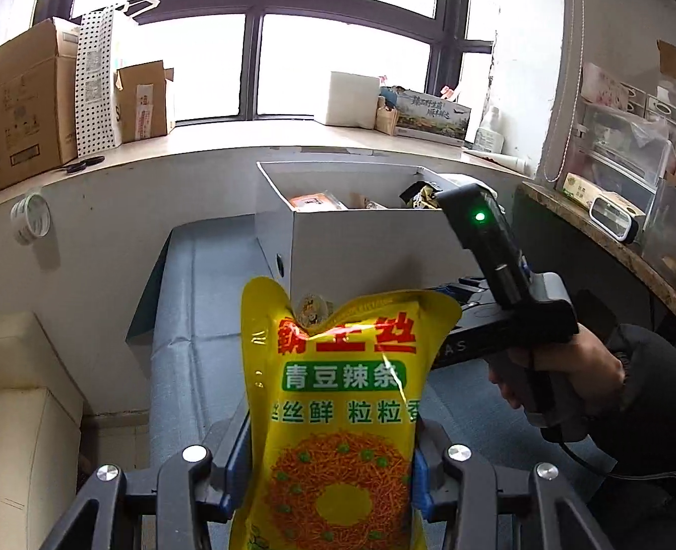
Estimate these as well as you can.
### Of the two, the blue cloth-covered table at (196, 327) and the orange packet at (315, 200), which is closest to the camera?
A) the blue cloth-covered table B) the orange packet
A

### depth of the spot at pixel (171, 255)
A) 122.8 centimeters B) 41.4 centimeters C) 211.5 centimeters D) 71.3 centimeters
B

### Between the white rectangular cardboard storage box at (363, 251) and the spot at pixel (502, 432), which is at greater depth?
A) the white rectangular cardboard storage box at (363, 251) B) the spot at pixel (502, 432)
A

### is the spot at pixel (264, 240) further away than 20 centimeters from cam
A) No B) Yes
B

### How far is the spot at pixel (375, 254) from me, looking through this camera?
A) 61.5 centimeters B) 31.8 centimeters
B

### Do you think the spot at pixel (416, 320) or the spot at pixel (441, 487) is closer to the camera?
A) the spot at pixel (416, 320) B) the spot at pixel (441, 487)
B

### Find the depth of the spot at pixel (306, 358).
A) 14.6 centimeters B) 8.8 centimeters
B

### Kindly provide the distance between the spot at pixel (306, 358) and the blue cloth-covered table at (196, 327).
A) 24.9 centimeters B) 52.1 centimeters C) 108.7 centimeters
A

